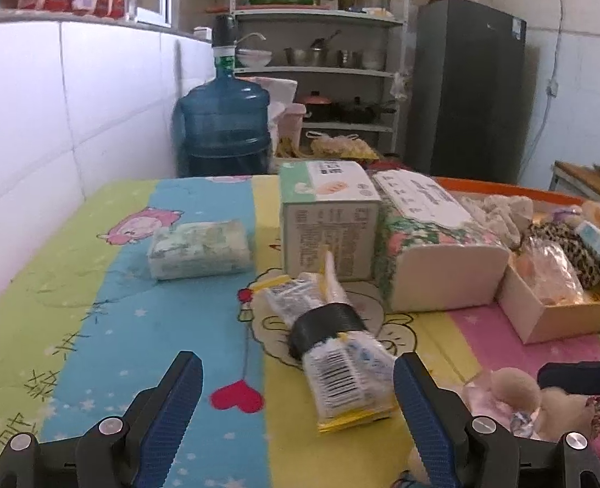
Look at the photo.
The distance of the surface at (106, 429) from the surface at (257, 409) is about 102 millimetres.
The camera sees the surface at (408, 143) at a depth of 2187 millimetres.
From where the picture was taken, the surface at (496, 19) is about 1376 millimetres away.
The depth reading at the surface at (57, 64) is 314 millimetres.
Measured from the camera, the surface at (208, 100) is 874 millimetres away.
